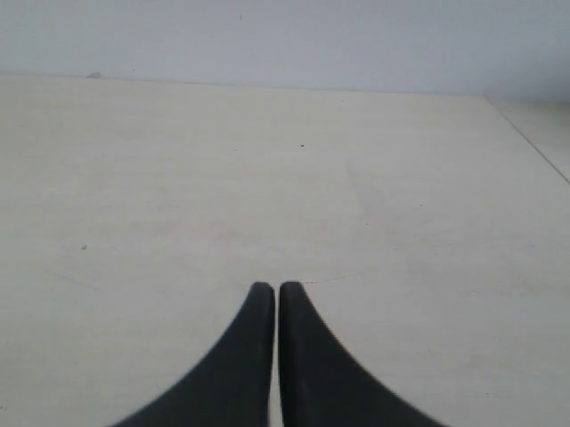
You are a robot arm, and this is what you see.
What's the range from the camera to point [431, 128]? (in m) 0.583 m.
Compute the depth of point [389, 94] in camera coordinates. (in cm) 66.9 cm.
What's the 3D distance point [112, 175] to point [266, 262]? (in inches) 7.9 in.
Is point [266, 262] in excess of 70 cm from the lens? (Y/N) N.
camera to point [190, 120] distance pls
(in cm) 55.9 cm.
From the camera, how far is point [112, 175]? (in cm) 45.3 cm.
